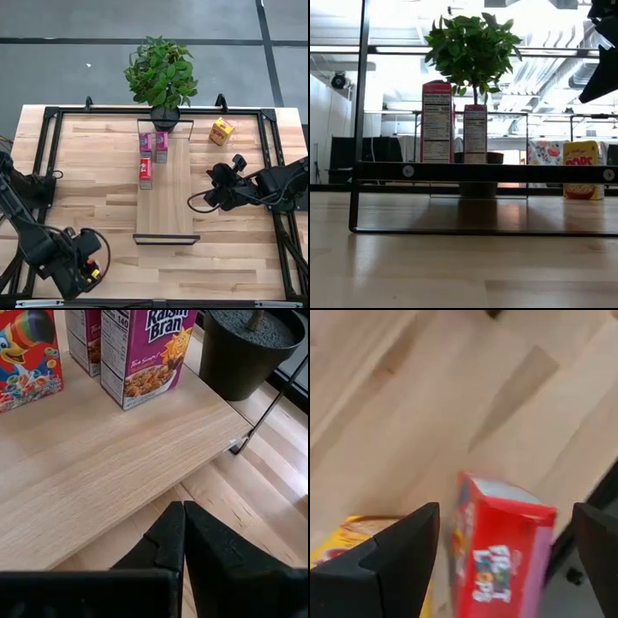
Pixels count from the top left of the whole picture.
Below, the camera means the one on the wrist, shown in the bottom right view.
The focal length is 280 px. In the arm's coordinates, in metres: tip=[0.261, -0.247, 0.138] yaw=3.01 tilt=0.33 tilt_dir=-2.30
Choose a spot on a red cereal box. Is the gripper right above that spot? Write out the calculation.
Red cereal box: at (500, 547)
Where the gripper would land: (494, 502)
Error right in the picture ≈ 0.002 m
Error up in the picture ≈ -0.022 m
Picture right, in the arm's axes = (cos(yaw), sin(yaw)) = (cos(3.01), sin(3.01)) = (-0.991, 0.131)
Picture up, in the arm's axes = (-sin(yaw), cos(yaw)) = (-0.131, -0.991)
Move = error right × picture right + error up × picture up = 0.002 × (-0.991, 0.131) + (-0.022) × (-0.131, -0.991) = (0.001, 0.022) m
New position = tip + move = (0.261, -0.247) + (0.001, 0.022) = (0.262, -0.225) m
Distance to move = √(0.001² + 0.022²) = 0.022 m
Lined up (within 0.02 m)? 0.022 ≥ 0.02, so no
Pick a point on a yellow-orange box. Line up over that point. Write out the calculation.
Yellow-orange box: at (348, 538)
Where the gripper would land: (494, 502)
Error right in the picture ≈ -0.087 m
Error up in the picture ≈ -0.035 m
Picture right, in the arm's axes = (cos(yaw), sin(yaw)) = (cos(3.01), sin(3.01)) = (-0.991, 0.131)
Picture up, in the arm's axes = (-sin(yaw), cos(yaw)) = (-0.131, -0.991)
Move = error right × picture right + error up × picture up = -0.087 × (-0.991, 0.131) + (-0.035) × (-0.131, -0.991) = (0.091, 0.023) m
New position = tip + move = (0.261, -0.247) + (0.091, 0.023) = (0.352, -0.224) m
Distance to move = √(0.091² + 0.023²) = 0.094 m
Lined up already (within 0.02 m)? 0.094 ≥ 0.02, so no
